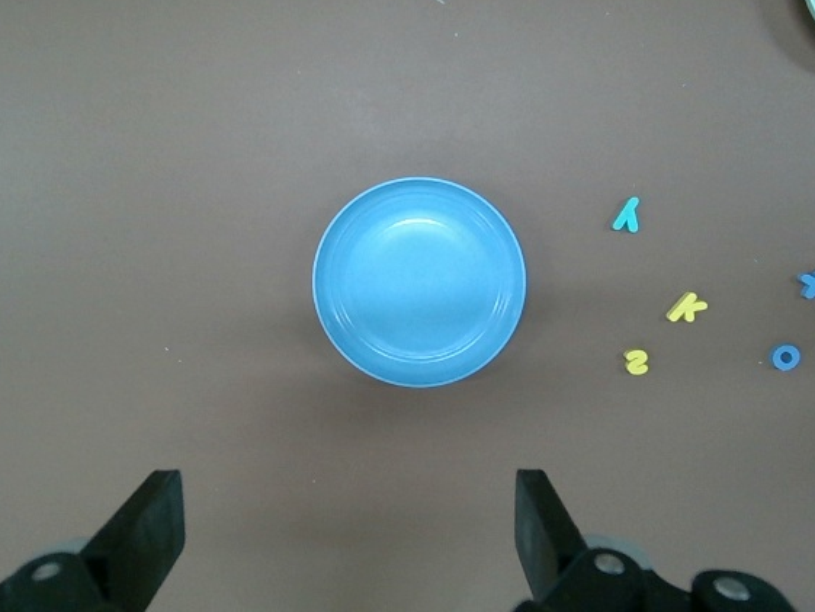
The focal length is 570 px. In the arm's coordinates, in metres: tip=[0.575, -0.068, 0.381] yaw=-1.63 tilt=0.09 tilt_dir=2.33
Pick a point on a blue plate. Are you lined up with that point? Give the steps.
Blue plate: pixel (419, 263)
Going straight down, the gripper lands at: (401, 272)
Offset right in the picture ≈ 0.018 m
Offset up in the picture ≈ 0.008 m
Picture right, in the arm's axes = (cos(yaw), sin(yaw)) = (cos(-1.63), sin(-1.63)) = (-0.059, -0.998)
Picture up, in the arm's axes = (-sin(yaw), cos(yaw)) = (0.998, -0.059)
Move = offset right * picture right + offset up * picture up = 0.018 * (-0.059, -0.998) + 0.008 * (0.998, -0.059) = (0.007, -0.018) m
Target = tip + move = (0.575, -0.068) + (0.007, -0.018) = (0.582, -0.086) m
Distance to move = sqrt(0.007^2 + (-0.018)^2) = 0.019 m
Lined up (within 0.02 m)? 0.019 < 0.02, so yes
